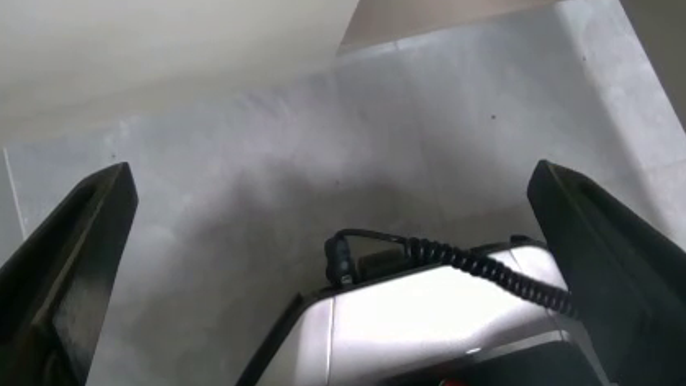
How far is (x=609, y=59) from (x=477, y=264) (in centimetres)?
49.4

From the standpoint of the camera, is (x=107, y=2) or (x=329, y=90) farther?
(x=329, y=90)

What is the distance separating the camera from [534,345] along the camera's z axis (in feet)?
1.708

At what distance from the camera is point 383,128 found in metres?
0.752

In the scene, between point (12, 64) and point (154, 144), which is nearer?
point (12, 64)

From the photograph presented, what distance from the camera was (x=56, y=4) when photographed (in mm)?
286

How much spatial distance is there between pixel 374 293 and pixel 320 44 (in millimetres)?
242

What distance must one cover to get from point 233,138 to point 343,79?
0.567ft

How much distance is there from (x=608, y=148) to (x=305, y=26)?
54.3cm

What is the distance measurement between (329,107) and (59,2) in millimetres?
477

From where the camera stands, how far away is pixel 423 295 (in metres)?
0.498

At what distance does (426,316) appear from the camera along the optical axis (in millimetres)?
501

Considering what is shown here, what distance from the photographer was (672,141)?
822 millimetres

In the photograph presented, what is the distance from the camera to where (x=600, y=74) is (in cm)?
81.7

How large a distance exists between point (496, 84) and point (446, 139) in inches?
4.40

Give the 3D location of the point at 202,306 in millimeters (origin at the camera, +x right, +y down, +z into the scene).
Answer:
(-188, 151, 695)

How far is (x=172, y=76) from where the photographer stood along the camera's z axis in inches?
18.39

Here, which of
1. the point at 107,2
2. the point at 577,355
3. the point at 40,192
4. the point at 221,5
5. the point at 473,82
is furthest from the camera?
the point at 473,82

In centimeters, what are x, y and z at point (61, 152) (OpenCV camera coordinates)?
(-37.0, -5.3, 67.3)

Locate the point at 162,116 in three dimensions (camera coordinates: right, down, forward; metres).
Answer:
(-0.242, -0.103, 0.701)

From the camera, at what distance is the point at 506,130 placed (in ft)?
2.564

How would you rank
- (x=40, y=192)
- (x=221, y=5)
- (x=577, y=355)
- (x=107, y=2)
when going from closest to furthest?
(x=107, y=2) < (x=221, y=5) < (x=577, y=355) < (x=40, y=192)
